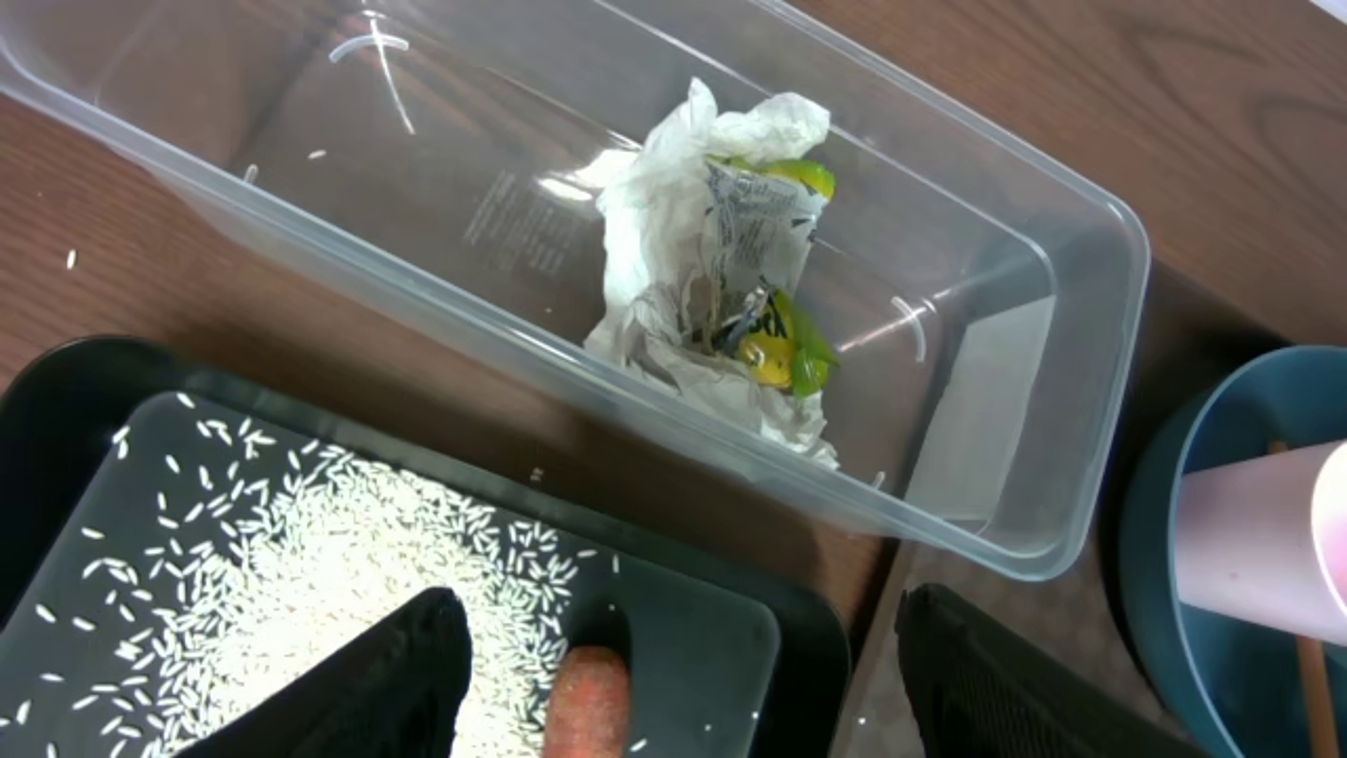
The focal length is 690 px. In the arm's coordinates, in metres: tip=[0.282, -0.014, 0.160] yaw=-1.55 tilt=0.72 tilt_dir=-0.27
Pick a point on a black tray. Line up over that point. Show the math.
Black tray: at (72, 399)
Going straight down, the gripper lands at: (564, 568)
Error right in the image: about -0.157 m
Error up in the image: about 0.051 m
Image right, in the arm's axes = (cos(yaw), sin(yaw)) = (cos(-1.55), sin(-1.55)) = (0.021, -1.000)
Image up, in the arm's axes = (-sin(yaw), cos(yaw)) = (1.000, 0.021)
Move = error right * image right + error up * image up = -0.157 * (0.021, -1.000) + 0.051 * (1.000, 0.021) = (0.048, 0.158) m
Target = tip + move = (0.282, -0.014) + (0.048, 0.158) = (0.330, 0.144) m
Distance to move = sqrt(0.048^2 + 0.158^2) = 0.165 m
Lined up before the move (within 0.02 m)? 0.165 >= 0.02, so no
